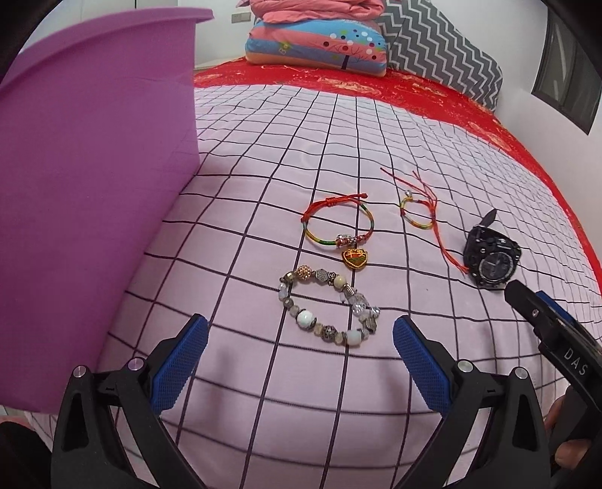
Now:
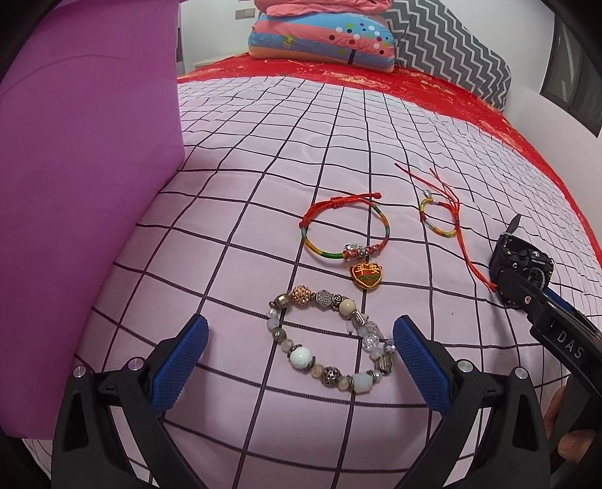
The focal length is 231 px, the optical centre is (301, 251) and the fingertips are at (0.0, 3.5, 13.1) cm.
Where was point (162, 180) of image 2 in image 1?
[181, 183]
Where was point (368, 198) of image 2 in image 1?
[356, 198]
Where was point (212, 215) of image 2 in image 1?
[230, 213]
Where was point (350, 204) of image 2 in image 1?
[342, 203]
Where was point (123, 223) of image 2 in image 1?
[150, 219]
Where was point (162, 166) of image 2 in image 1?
[180, 170]
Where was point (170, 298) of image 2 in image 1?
[200, 278]
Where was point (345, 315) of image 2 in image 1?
[338, 288]
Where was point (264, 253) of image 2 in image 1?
[274, 241]
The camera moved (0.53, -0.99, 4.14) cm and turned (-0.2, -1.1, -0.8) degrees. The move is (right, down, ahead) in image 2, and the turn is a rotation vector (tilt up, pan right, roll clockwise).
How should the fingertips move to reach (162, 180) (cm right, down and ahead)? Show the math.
Match in image 1: (181, 183)
Lens distortion: too large to triangulate
Depth ≈ 17.5 cm
Right of the camera ≈ -12.6 cm
Down from the camera ≈ -6.5 cm
Offset = (right, down, depth) - fingertips = (-12.6, -6.5, 17.5) - (0.0, 3.5, 13.1) = (-12.6, -10.0, 4.4) cm
If I closed now, would that point be between the fingertips? no
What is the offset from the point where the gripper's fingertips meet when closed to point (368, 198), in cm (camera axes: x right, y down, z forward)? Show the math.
Match in image 1: (356, 198)
Lens distortion: small
Corrected for the turn = (356, 198) rotated by (0.2, 1.1, 0.8) degrees = (362, 198)
Shift in x = 362 - 368 = -6 px, too small to triangulate
Depth ≈ 19.0 cm
Right of the camera ≈ 5.8 cm
Down from the camera ≈ -4.6 cm
Offset = (right, down, depth) - fingertips = (5.8, -4.6, 19.0) - (0.0, 3.5, 13.1) = (5.8, -8.1, 5.9) cm
If I closed now, would that point be between the fingertips? no
